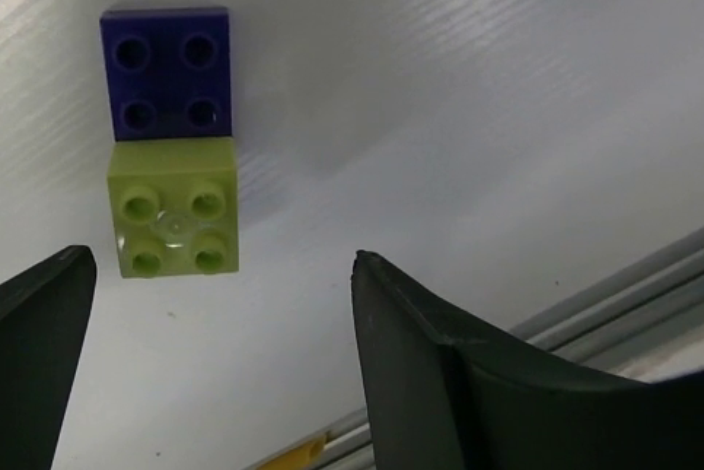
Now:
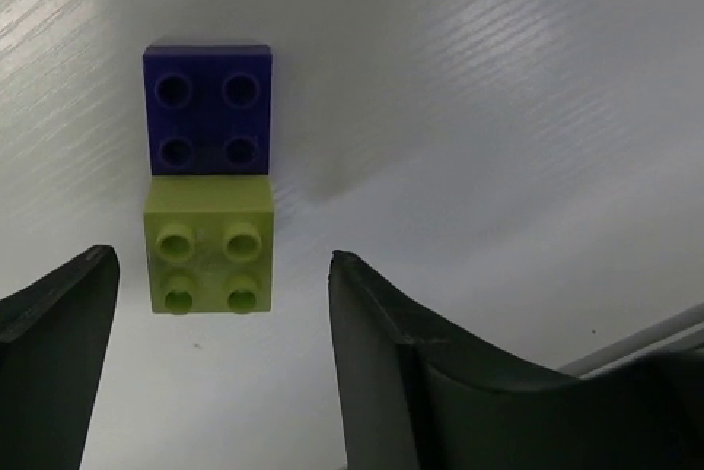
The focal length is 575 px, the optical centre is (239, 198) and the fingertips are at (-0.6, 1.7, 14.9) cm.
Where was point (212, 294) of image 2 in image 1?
[179, 255]
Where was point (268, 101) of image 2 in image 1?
[228, 62]
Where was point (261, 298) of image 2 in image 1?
[229, 257]
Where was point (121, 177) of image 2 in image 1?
[86, 145]
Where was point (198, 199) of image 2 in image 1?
[162, 161]
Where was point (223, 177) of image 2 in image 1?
[186, 140]
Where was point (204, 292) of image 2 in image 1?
[171, 254]
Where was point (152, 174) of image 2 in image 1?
[115, 139]
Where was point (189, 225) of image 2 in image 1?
[153, 187]
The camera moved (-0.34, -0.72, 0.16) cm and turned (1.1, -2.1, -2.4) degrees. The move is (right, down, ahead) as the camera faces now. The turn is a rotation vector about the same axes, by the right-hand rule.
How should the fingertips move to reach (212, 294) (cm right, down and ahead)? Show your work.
In image 1: (179, 255)
Lens distortion: small
Without the rotation = (179, 255) rotated by (-1.1, 2.1, 2.4) degrees = (198, 264)
Disparity in y = 264 − 294 = -30 px
Pixels from centre = 264 − 198 = 66 px
Depth = (focal length × move down − pixels from centre × move ahead) / disparity = (575 × (-0.72) − 66 × 0.16) / (-30) = (-414 − 10.56) / (-30) = -424.56 / (-30) = 14.2 cm
Right of the camera = (x − centre x) × depth / focal length = (212 − 239) × 14.2 / 575 = -0.7 cm
Down from the camera = (y − centre y) × depth / focal length = (294 − 198) × 14.2 / 575 = 2.4 cm
From the fingertips = (right, down, depth) − fingertips = (-0.7, 2.4, 14.2) − (-0.6, 1.7, 14.9) = (-0.1, 0.7, -0.7) cm
Would the fingertips close on that exact spot? yes
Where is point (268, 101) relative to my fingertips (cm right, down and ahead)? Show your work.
In image 1: (228, 62)
Lens distortion: small
Without the rotation = (228, 62) rotated by (-1.1, 2.1, 2.4) degrees = (255, 74)
Disparity in y = 74 − 101 = -27 px
Pixels from centre = 74 − 198 = -124 px
Depth = (focal length × move down − pixels from centre × move ahead) / disparity = (575 × (-0.72) − (-124) × 0.16) / (-27) = (-414 − (-19.84)) / (-27) = -394.16 / (-27) = 14.6 cm
Right of the camera = (x − centre x) × depth / focal length = (268 − 239) × 14.6 / 575 = 0.7 cm
Down from the camera = (y − centre y) × depth / focal length = (101 − 198) × 14.6 / 575 = -2.5 cm
From the fingertips = (right, down, depth) − fingertips = (0.7, -2.5, 14.6) − (-0.6, 1.7, 14.9) = (1.3, -4.2, -0.3) cm
Would the fingertips close on that exact spot? no
